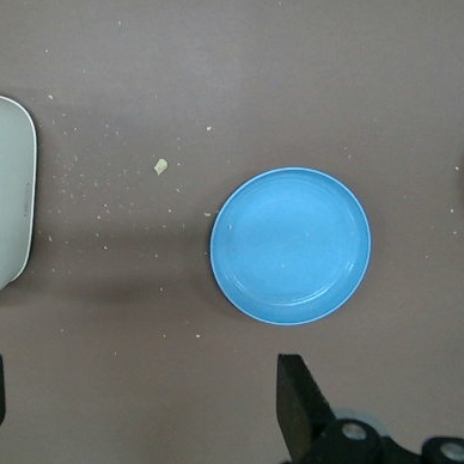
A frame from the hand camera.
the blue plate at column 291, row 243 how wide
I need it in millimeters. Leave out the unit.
197
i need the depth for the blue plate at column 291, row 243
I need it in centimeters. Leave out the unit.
58.4
